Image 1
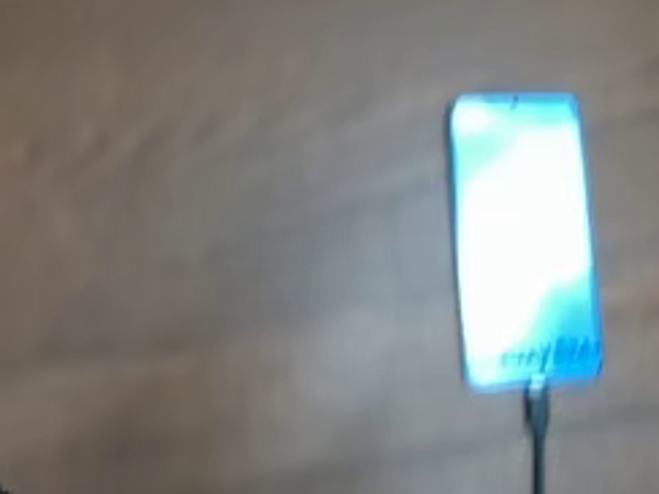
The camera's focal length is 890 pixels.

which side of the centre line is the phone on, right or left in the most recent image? Right.
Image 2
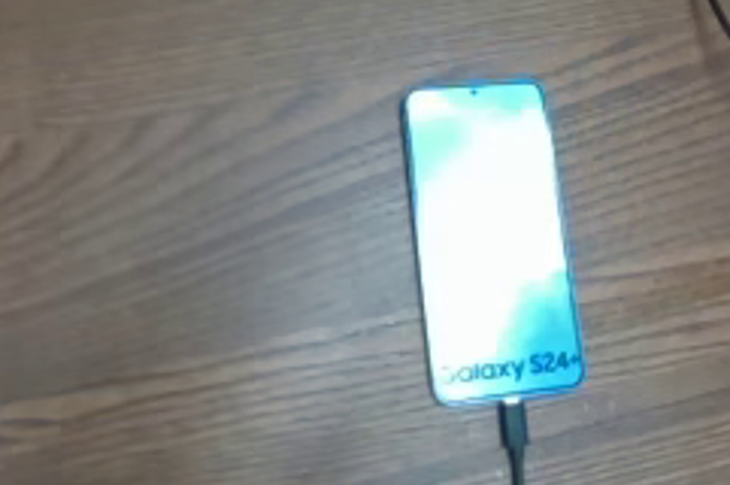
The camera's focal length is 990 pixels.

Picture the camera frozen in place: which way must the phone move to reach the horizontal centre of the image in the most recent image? Left.
